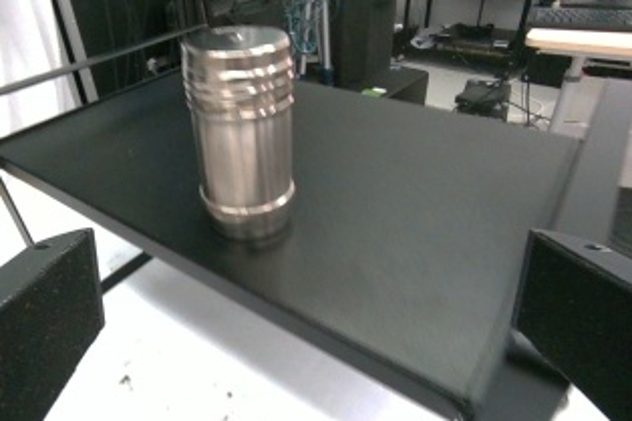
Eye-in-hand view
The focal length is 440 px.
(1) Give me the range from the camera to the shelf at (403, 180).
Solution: 22.4 cm
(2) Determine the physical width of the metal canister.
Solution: 3.9 cm
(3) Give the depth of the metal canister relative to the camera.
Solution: 16.2 cm
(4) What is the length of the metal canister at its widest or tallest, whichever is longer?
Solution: 8.5 cm
